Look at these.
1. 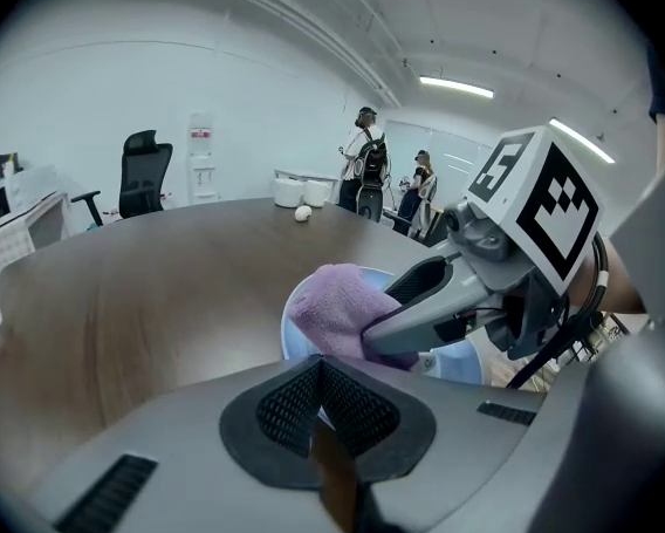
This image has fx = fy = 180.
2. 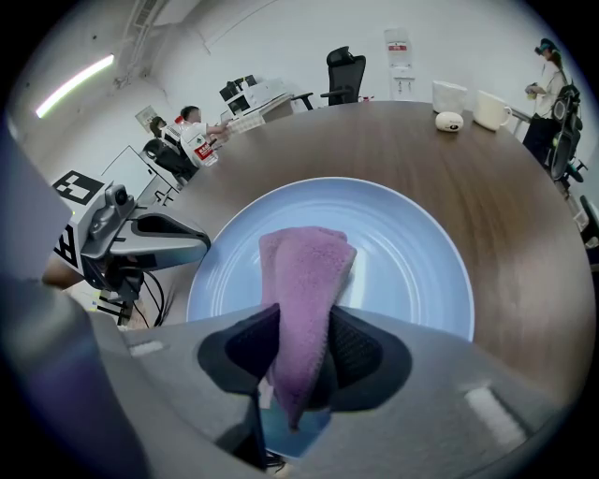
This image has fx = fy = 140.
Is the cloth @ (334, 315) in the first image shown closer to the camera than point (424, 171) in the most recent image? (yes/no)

yes

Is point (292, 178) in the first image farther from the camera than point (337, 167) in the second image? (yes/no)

yes

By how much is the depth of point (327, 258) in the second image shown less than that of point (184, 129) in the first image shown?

50.8 inches

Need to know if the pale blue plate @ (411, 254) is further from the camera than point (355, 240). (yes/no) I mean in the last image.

no

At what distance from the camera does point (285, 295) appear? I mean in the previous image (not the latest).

9.6 inches

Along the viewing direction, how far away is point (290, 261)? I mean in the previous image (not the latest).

12.6 inches

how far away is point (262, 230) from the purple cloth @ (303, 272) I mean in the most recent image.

3.9 inches

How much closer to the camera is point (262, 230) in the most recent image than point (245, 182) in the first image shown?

85.8 inches

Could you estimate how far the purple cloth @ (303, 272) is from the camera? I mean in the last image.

3.8 inches

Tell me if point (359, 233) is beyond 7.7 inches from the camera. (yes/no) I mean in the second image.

no

